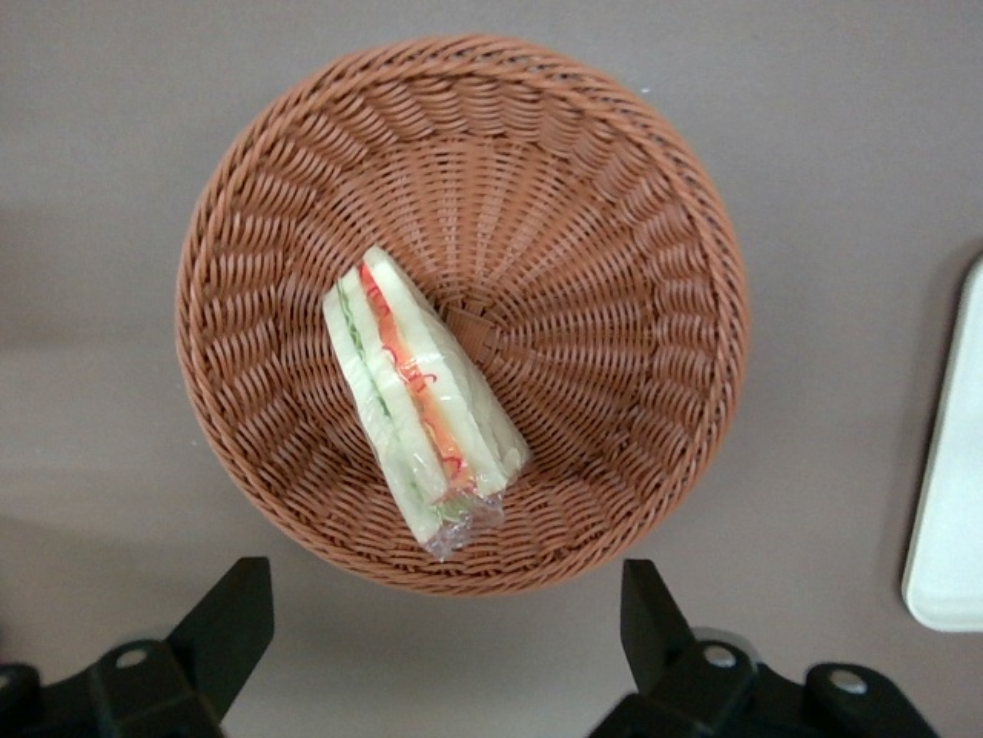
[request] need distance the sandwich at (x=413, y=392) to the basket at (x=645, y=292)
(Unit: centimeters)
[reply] 14.9 centimeters
